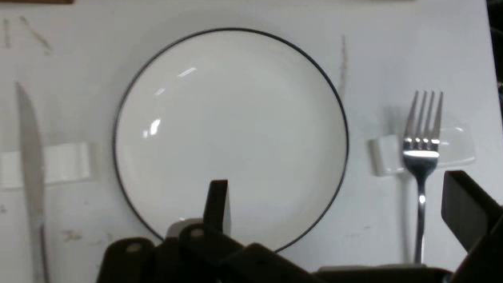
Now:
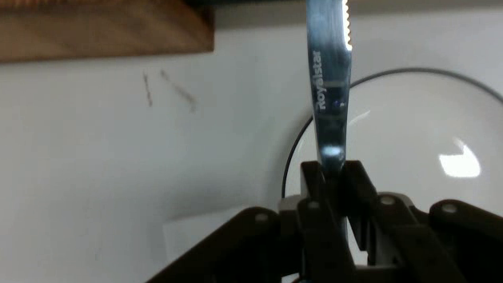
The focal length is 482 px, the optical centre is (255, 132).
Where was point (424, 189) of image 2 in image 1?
[246, 137]
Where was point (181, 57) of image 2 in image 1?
[43, 6]
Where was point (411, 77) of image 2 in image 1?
[239, 36]
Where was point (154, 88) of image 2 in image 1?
[13, 32]
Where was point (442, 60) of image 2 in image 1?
[273, 29]
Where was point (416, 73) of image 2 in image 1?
[243, 33]
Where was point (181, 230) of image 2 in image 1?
[17, 161]
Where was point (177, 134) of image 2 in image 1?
[29, 75]
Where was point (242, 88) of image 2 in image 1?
[96, 38]
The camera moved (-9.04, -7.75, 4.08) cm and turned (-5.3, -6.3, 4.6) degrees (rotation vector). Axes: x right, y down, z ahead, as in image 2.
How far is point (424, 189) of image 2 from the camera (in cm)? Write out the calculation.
Same point in image 1: (246, 137)
Lens distortion: small
With the camera's turn undone = (246, 137) rotated by (5.3, 6.3, -4.6) degrees = (298, 91)
Shift in x = 298 − 424 = -126 px
Pixels from centre = 298 − 255 = 43 px
Depth = (focal length × move right − pixels from centre × move ahead) / shift = (482 × (-9.04) − 43 × 4.08) / (-126) = (-4357.28 − 175.44) / (-126) = -4532.72 / (-126) = 36.0 cm
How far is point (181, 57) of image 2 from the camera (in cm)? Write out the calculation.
Same point in image 1: (43, 6)
Lens distortion: small
With the camera's turn undone = (43, 6) rotated by (5.3, 6.3, -4.6) degrees = (88, -21)
Shift in x = 88 − 181 = -93 px
Pixels from centre = 88 − 255 = -167 px
Depth = (focal length × move right − pixels from centre × move ahead) / shift = (482 × (-9.04) − (-167) × 4.08) / (-93) = (-4357.28 − (-681.36)) / (-93) = -3675.92 / (-93) = 39.5 cm
